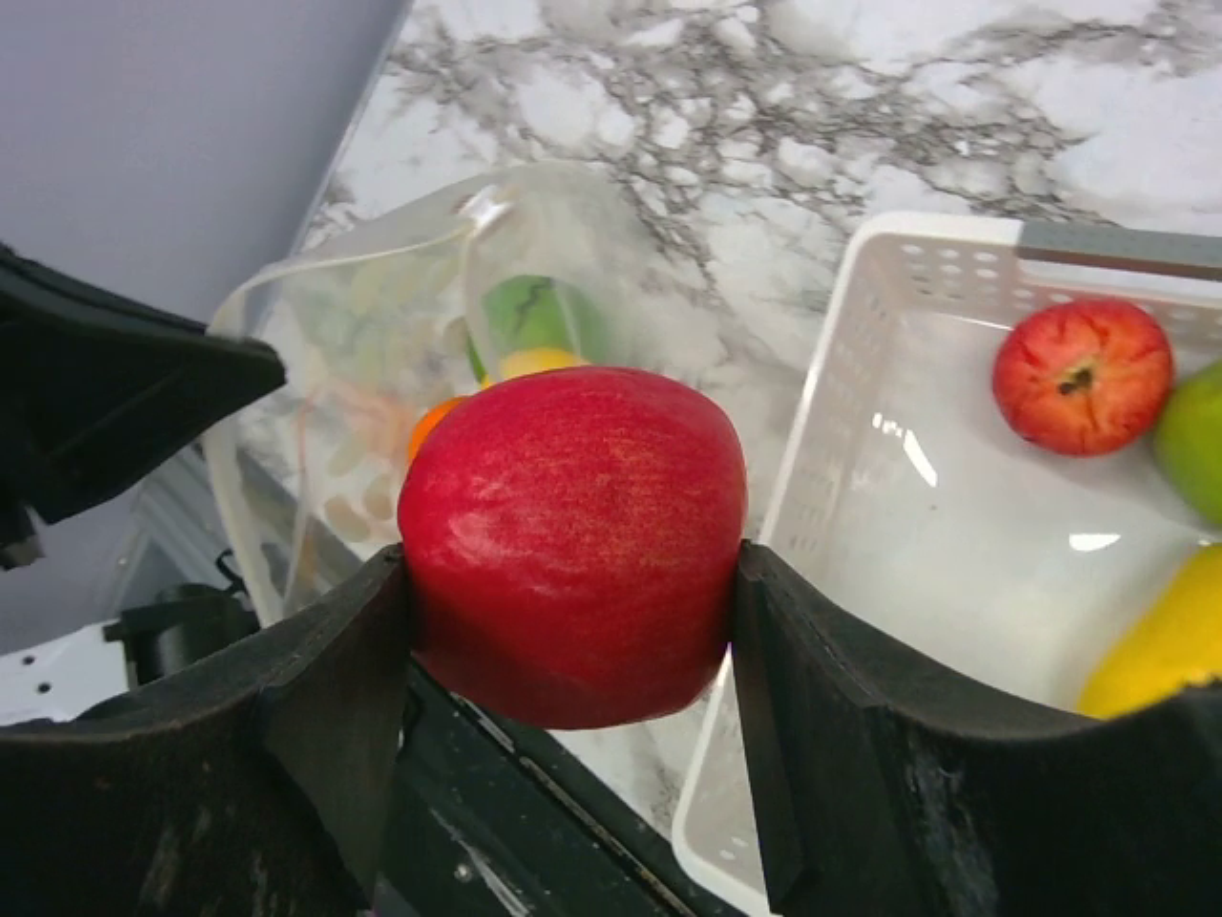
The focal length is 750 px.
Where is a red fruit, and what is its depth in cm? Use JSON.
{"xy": [575, 497], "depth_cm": 12.5}
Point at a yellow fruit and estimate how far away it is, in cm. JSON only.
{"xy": [1169, 654], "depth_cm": 27.2}
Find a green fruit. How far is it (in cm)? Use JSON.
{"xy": [1190, 425], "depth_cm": 27.3}
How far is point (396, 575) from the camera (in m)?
0.125
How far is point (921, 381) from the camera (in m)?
0.377
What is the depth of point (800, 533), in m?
0.353
